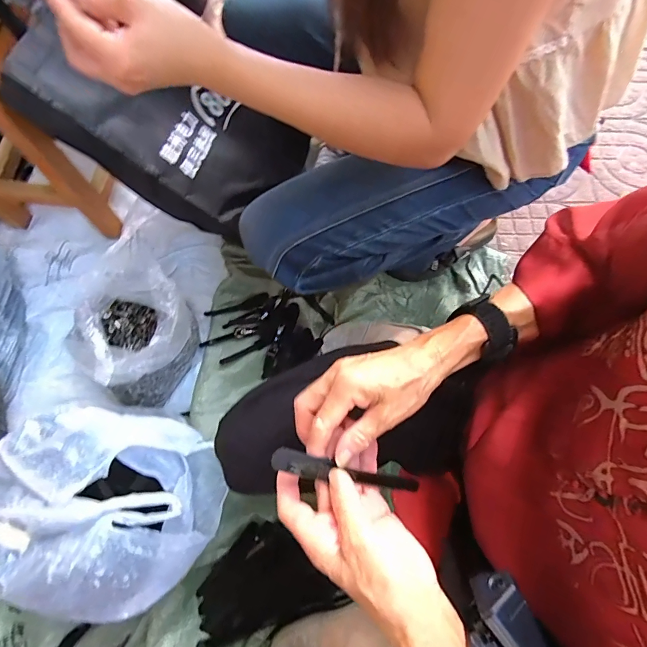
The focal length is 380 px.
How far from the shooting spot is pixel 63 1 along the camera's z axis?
0.291 metres

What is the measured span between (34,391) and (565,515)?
0.801m

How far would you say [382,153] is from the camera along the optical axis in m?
0.378

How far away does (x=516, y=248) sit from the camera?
80.7cm

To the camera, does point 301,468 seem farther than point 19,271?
No

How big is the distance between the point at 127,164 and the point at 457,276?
0.609 metres

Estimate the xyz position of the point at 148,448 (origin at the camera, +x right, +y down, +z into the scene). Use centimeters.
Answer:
(-25.0, 17.8, 54.8)

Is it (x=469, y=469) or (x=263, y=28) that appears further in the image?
(x=263, y=28)

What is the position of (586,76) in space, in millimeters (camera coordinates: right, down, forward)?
(286, -268, 418)

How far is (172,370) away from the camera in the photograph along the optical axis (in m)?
0.668

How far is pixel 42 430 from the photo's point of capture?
1.751ft

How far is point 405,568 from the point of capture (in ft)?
0.844

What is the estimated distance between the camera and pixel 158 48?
297 mm

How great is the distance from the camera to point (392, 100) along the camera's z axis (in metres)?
0.336

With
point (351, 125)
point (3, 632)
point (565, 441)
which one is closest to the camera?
point (565, 441)

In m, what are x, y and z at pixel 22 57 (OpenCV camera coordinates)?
(-0.366, -0.323, 0.467)

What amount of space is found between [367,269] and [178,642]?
59.6 cm

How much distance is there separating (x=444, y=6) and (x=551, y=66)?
157 millimetres

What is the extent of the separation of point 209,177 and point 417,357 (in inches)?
19.26

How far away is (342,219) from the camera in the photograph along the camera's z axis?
495 millimetres

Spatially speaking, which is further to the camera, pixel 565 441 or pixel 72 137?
pixel 72 137

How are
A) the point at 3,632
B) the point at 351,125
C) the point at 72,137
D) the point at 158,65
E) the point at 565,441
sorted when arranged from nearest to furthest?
the point at 565,441, the point at 158,65, the point at 351,125, the point at 72,137, the point at 3,632

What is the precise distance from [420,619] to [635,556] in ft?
0.429
